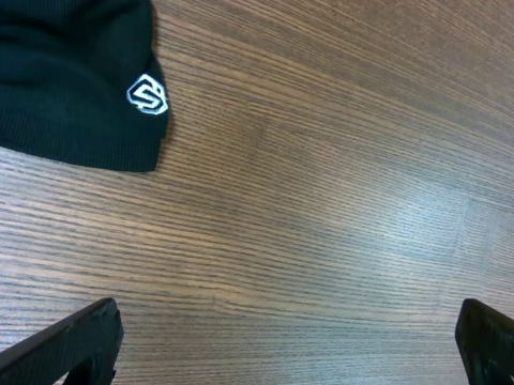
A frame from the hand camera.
How far laterally do the gripper fingers have to travel to be aligned with the black garment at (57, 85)? Reply in plain English. -> 3.4 in to the left, more or less.
How much up-down offset separates the black garment from the TCP's approach line in the tool frame? Reply in plain English. -> Go 2.1 in up.
What's the depth of the black garment in this frame? Reply in plain English. -> 5.0 in, roughly.
